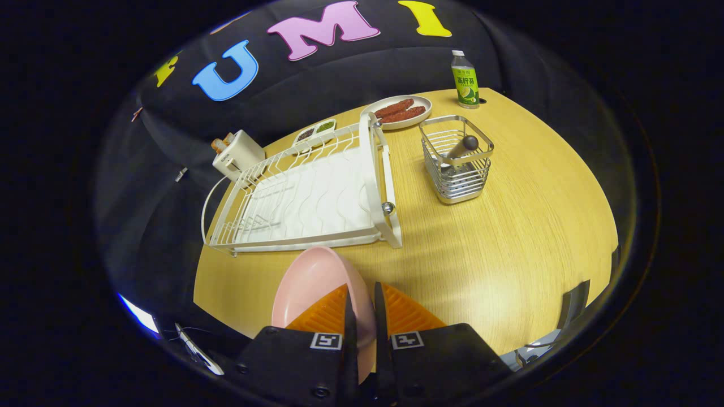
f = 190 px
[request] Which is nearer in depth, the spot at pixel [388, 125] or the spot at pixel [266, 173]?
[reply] the spot at pixel [388, 125]
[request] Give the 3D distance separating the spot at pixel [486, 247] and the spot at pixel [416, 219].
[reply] 0.111 metres
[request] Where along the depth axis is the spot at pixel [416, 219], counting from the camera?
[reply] 0.260 metres
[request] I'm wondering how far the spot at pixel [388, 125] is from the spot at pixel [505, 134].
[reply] 0.270 metres
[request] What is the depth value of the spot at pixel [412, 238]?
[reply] 0.246 metres
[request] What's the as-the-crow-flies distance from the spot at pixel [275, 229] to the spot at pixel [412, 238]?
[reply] 0.267 metres
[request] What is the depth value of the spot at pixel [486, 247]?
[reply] 0.193 metres
